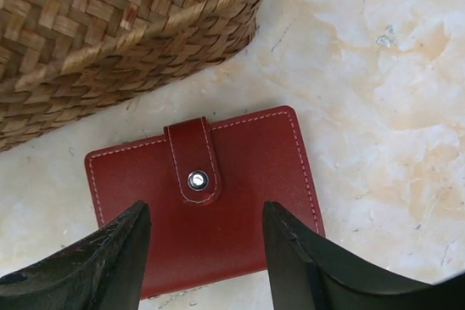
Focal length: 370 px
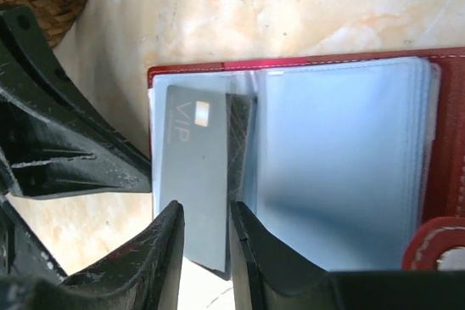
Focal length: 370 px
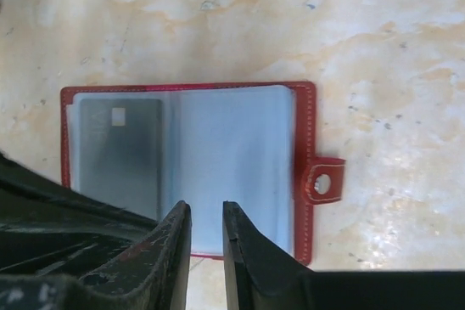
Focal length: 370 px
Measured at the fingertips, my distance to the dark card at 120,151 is 95 millimetres.
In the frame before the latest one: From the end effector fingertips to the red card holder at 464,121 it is 93 millimetres.
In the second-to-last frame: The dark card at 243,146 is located 30 millimetres from the end effector's fingertips.
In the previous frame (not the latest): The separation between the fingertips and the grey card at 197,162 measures 31 millimetres.
